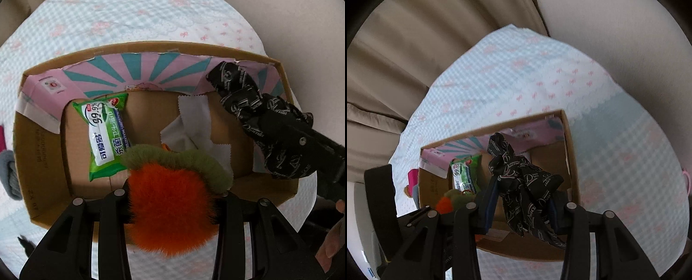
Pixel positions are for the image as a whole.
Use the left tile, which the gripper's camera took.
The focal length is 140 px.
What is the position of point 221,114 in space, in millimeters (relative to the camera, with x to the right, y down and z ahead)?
(74, -37, 203)

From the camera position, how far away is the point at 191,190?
75 millimetres

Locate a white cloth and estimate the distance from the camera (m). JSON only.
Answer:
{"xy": [193, 127], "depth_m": 0.193}

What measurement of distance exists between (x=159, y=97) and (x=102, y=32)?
183 millimetres

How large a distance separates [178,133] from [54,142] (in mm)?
177

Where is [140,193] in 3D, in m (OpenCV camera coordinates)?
(-0.018, 0.030, 0.075)

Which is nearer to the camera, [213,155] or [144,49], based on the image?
[144,49]

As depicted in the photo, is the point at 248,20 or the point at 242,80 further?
the point at 248,20

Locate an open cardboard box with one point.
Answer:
(42,150)

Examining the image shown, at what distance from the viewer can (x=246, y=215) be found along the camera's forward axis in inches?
2.59

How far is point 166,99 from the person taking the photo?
7.68 inches

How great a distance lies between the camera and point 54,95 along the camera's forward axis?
13.6 cm

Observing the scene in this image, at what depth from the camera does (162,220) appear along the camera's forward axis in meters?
0.066

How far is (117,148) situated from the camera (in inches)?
5.88

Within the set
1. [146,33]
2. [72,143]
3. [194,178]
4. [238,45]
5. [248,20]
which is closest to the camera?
[194,178]

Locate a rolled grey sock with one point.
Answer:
(10, 173)

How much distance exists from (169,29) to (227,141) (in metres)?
0.223

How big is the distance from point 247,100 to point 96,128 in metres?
0.147

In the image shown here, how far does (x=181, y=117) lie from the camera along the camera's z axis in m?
0.192

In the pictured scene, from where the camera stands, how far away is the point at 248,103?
0.316 feet
